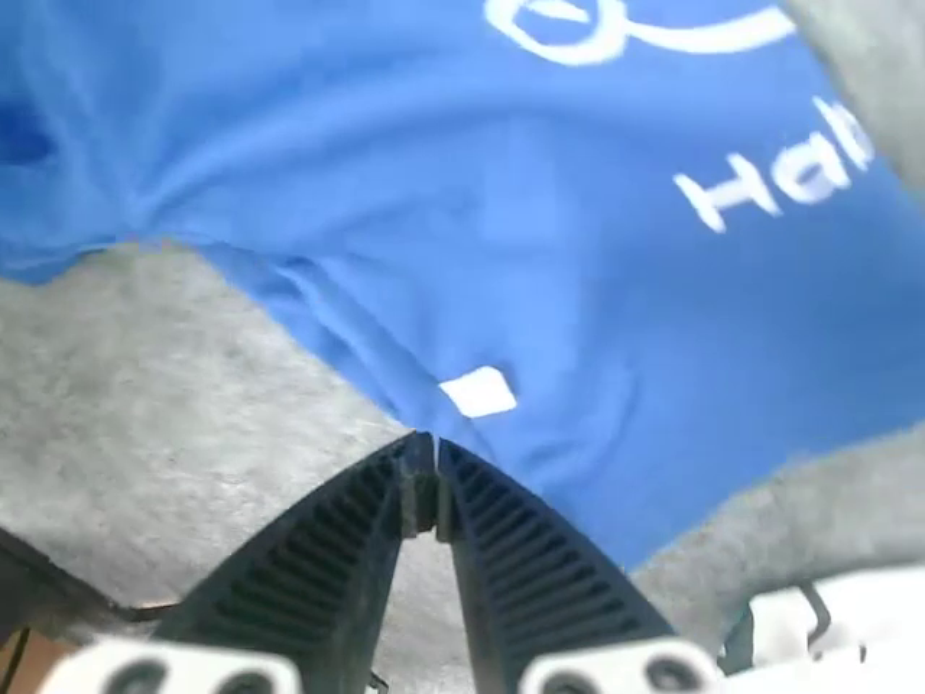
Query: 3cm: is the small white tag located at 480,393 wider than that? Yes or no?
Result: no
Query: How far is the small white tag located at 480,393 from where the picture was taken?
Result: 202mm
